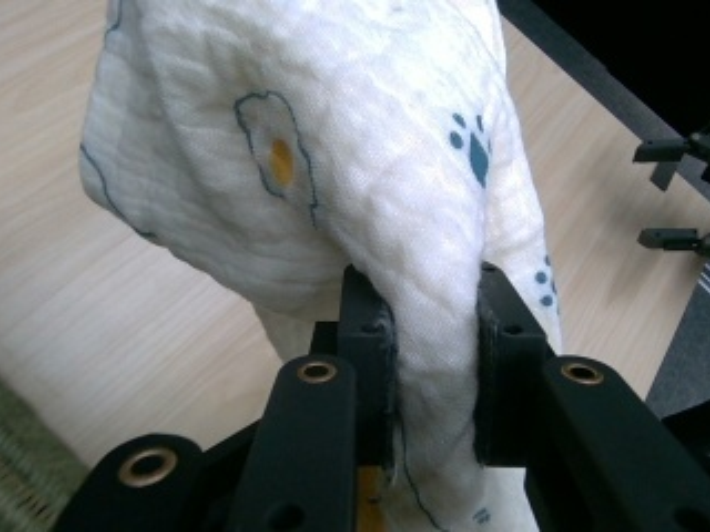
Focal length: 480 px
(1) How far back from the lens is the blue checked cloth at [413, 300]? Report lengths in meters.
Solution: This photo doesn't show any blue checked cloth.
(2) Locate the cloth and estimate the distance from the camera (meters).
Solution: [351, 189], 0.081 m
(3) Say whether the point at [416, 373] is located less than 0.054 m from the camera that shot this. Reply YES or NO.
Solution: NO.
